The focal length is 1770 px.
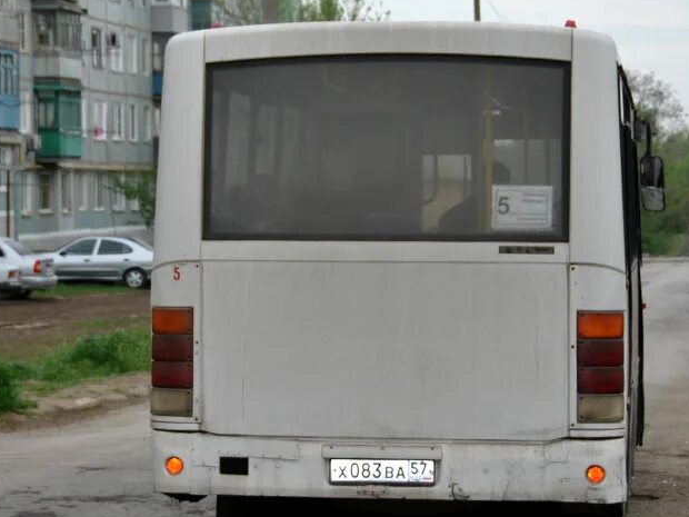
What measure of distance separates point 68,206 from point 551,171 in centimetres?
6321

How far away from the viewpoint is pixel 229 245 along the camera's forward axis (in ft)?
28.8

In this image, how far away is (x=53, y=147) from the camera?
2620 inches

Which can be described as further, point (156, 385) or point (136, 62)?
point (136, 62)

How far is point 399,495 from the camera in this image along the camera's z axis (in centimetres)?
855

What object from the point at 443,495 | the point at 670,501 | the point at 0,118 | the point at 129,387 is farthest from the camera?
the point at 0,118

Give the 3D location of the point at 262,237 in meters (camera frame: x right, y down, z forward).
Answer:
(-0.41, -0.11, 8.78)

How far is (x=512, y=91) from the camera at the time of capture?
28.6ft

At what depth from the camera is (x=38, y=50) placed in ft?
219

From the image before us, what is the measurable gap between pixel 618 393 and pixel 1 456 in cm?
722

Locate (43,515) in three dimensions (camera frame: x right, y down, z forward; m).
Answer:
(-1.85, 1.58, 10.87)

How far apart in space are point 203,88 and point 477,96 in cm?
139

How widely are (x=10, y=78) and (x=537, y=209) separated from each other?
180 feet

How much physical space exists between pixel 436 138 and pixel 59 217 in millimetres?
61962

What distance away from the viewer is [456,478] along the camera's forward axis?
8510mm

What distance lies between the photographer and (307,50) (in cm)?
885

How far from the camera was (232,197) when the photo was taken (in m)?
8.86

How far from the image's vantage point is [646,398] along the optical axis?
2165 cm

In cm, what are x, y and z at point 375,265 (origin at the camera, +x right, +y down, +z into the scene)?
(15, 3, 862)

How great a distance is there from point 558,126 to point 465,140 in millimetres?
463

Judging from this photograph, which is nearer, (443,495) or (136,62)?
(443,495)

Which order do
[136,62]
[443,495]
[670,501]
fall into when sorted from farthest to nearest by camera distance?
[136,62], [670,501], [443,495]
